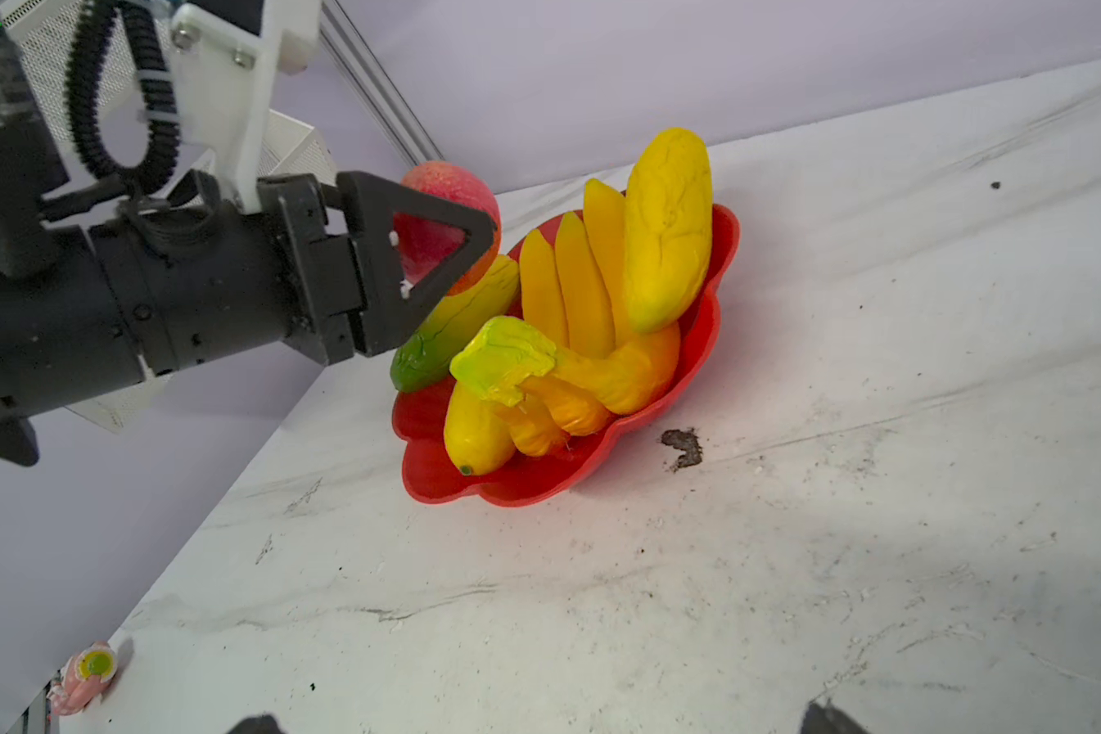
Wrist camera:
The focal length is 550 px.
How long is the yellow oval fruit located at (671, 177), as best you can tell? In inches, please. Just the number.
4.4

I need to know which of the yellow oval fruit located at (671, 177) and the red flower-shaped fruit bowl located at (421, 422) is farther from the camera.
red flower-shaped fruit bowl

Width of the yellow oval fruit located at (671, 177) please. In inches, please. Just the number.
1.8

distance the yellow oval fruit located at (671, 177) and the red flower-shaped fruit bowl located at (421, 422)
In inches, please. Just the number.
8.5

